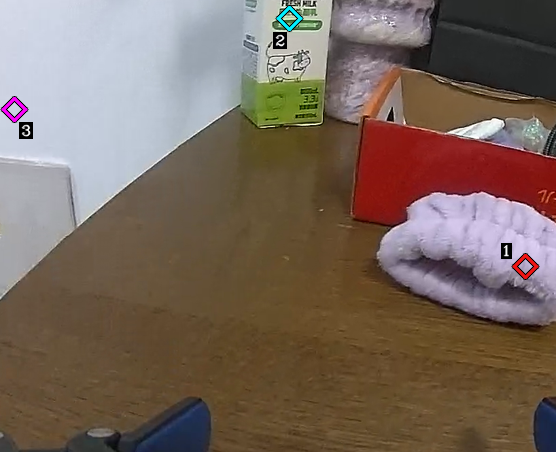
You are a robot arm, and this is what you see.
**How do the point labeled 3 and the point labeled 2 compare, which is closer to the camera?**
point labeled 2

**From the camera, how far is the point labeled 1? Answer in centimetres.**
21.3

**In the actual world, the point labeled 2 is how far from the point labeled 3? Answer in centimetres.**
59.2

